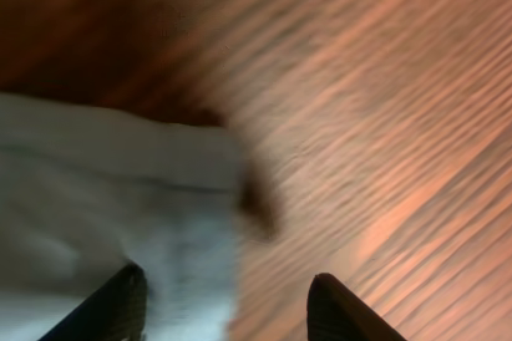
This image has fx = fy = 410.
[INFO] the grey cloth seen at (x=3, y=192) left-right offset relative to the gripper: 47 mm to the left
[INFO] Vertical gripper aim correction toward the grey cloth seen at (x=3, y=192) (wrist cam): up
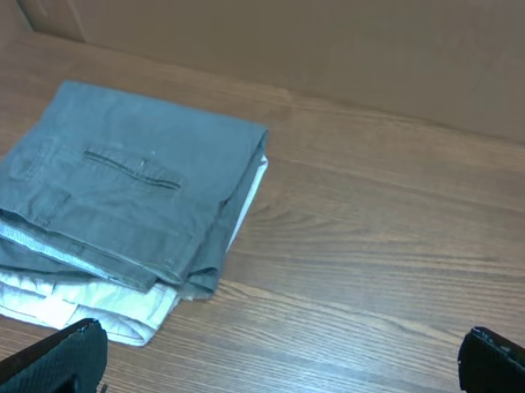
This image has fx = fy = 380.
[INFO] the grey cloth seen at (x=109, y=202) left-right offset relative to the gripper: 200 mm to the left
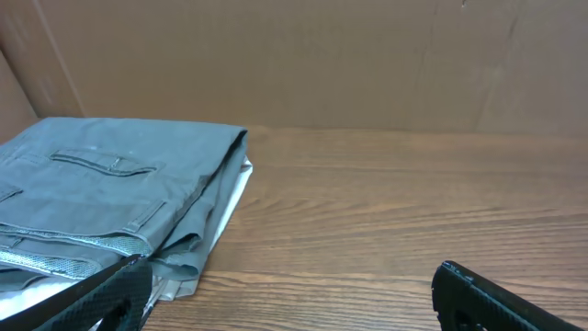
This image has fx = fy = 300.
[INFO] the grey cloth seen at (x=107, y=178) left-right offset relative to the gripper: 202 mm to the left
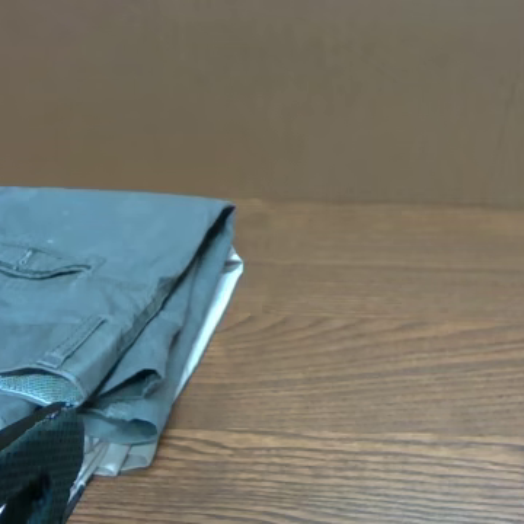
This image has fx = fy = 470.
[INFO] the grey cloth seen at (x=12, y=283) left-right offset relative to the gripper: 202 mm to the left
